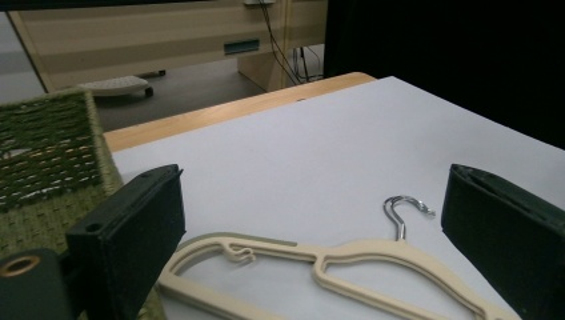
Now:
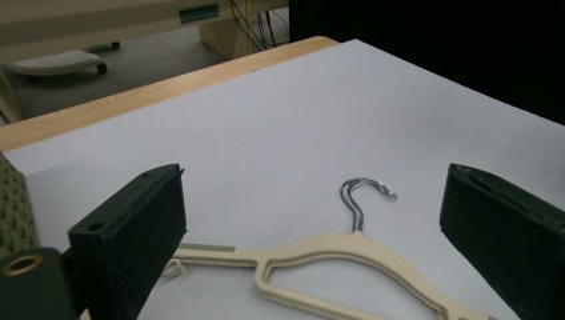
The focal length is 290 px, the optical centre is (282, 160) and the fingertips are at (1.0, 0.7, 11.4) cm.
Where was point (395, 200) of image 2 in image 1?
[433, 217]
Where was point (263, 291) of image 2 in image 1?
[322, 280]
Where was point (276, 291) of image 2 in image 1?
[333, 280]
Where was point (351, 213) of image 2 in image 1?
[394, 225]
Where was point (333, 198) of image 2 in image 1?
[378, 211]
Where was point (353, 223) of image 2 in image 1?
[396, 233]
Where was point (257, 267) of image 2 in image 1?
[316, 261]
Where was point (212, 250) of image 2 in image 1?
[278, 243]
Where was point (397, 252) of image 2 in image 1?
[437, 260]
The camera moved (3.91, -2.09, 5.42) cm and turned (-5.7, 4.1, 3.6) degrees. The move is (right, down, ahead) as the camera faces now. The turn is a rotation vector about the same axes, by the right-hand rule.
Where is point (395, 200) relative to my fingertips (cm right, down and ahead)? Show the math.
In image 1: (433, 217)
Lens distortion: small
Corrected for the turn = (433, 217) rotated by (5.7, -4.1, -3.6) degrees = (408, 178)
Disparity in y = 178 - 200 = -22 px
Pixels from centre = 178 - 160 = 18 px
Depth = (focal length · move down - pixels from centre · move ahead) / disparity = (290 · (-2.09) - 18 · 5.42) / (-22) = (-606.1 - 97.56) / (-22) = -703.66 / (-22) = 32.0 cm
Right of the camera = (x - centre x) · depth / focal length = (395 - 282) · 32.0 / 290 = 12.5 cm
Down from the camera = (y - centre y) · depth / focal length = (200 - 160) · 32.0 / 290 = 4.4 cm
From the fingertips = (right, down, depth) - fingertips = (12.5, 4.4, 32.0) - (1.0, 0.7, 11.4) = (11.5, 3.7, 20.6) cm
Is that point where the fingertips would close? no
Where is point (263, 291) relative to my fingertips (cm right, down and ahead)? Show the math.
In image 1: (322, 280)
Lens distortion: small
Corrected for the turn = (322, 280) rotated by (5.7, -4.1, -3.6) degrees = (306, 245)
Disparity in y = 245 - 291 = -46 px
Pixels from centre = 245 - 160 = 85 px
Depth = (focal length · move down - pixels from centre · move ahead) / disparity = (290 · (-2.09) - 85 · 5.42) / (-46) = (-606.1 - 460.7) / (-46) = -1066.8 / (-46) = 23.2 cm
Right of the camera = (x - centre x) · depth / focal length = (263 - 282) · 23.2 / 290 = -1.5 cm
Down from the camera = (y - centre y) · depth / focal length = (291 - 160) · 23.2 / 290 = 10.5 cm
From the fingertips = (right, down, depth) - fingertips = (-1.5, 10.5, 23.2) - (1.0, 0.7, 11.4) = (-2.5, 9.8, 11.8) cm
Is that point where the fingertips would close? no
